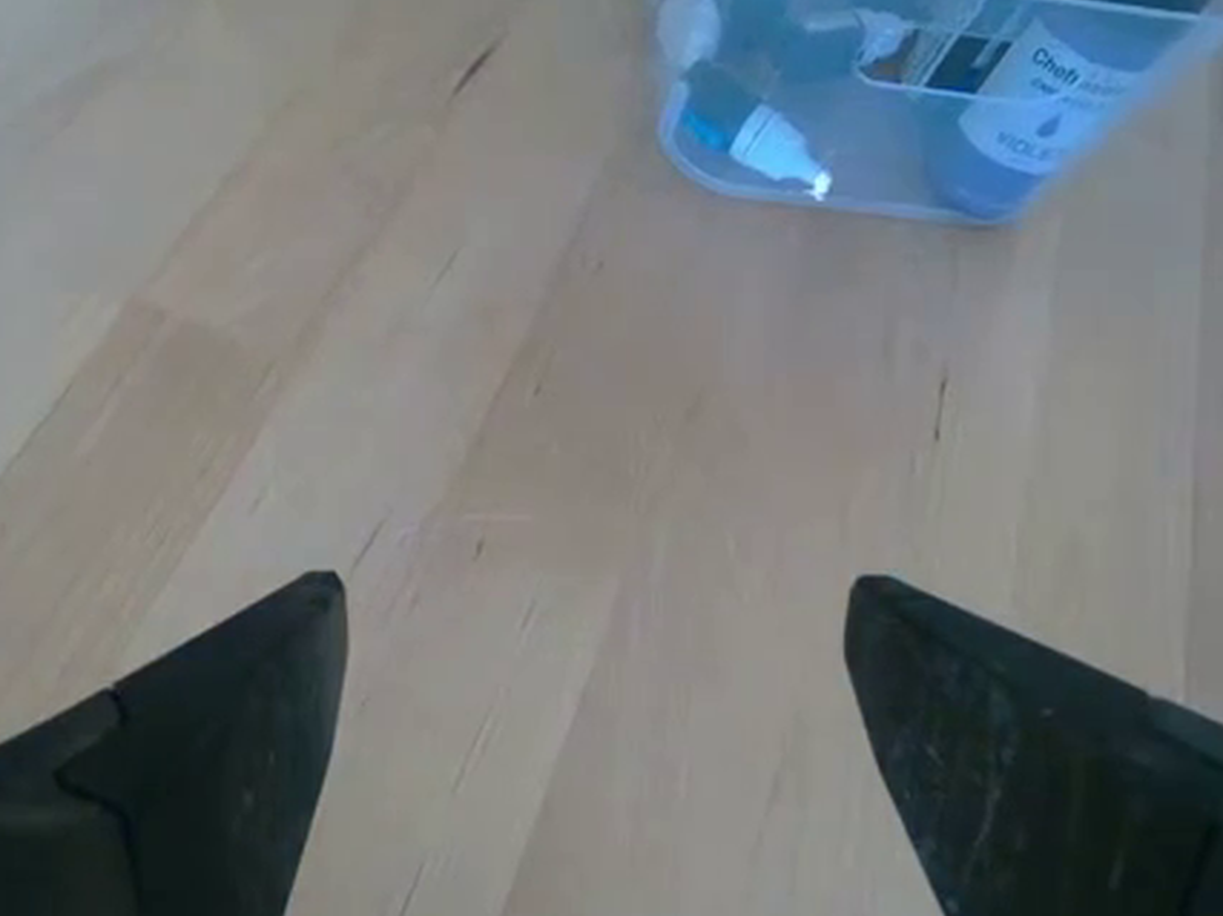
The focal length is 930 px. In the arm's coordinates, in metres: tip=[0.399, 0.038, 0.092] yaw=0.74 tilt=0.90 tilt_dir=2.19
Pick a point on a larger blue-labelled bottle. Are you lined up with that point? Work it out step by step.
Larger blue-labelled bottle: at (1080, 55)
Spot straight below the gripper: (489, 816)
Offset right in the image: about 0.133 m
Offset up in the image: about 0.168 m
Image right, in the arm's axes = (cos(yaw), sin(yaw)) = (cos(0.74), sin(0.74)) = (0.738, 0.674)
Image up, in the arm's axes = (-sin(yaw), cos(yaw)) = (-0.674, 0.738)
Move = offset right * image right + offset up * image up = 0.133 * (0.738, 0.674) + 0.168 * (-0.674, 0.738) = (-0.015, 0.214) m
Target = tip + move = (0.399, 0.038) + (-0.015, 0.214) = (0.384, 0.252) m
Length of the move = sqrt((-0.015)^2 + 0.214^2) = 0.215 m
Lined up (within 0.02 m)? 0.215 >= 0.02, so no
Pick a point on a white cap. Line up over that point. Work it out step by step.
White cap: at (770, 147)
Spot straight below the gripper: (489, 816)
Offset right in the image: about 0.074 m
Offset up in the image: about 0.180 m
Image right, in the arm's axes = (cos(yaw), sin(yaw)) = (cos(0.74), sin(0.74)) = (0.738, 0.674)
Image up, in the arm's axes = (-sin(yaw), cos(yaw)) = (-0.674, 0.738)
Move = offset right * image right + offset up * image up = 0.074 * (0.738, 0.674) + 0.180 * (-0.674, 0.738) = (-0.067, 0.183) m
Target = tip + move = (0.399, 0.038) + (-0.067, 0.183) = (0.332, 0.221) m
Length of the move = sqrt((-0.067)^2 + 0.183^2) = 0.195 m
Lined up before moving (within 0.02 m)? 0.195 >= 0.02, so no
